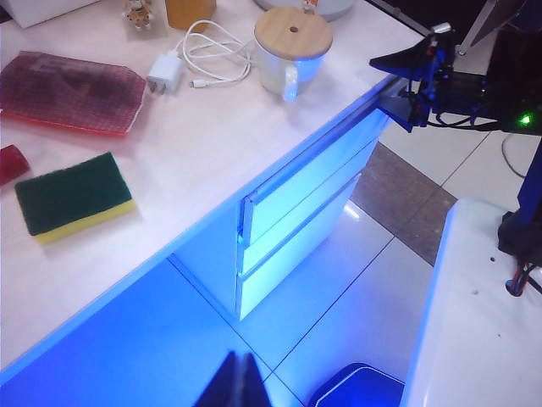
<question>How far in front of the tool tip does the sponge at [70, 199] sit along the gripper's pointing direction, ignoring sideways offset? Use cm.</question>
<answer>28.8 cm</answer>
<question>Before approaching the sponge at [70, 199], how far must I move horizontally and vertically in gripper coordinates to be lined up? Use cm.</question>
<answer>left by 21.0 cm / down by 11.1 cm</answer>
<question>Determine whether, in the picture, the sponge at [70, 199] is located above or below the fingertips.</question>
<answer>above</answer>
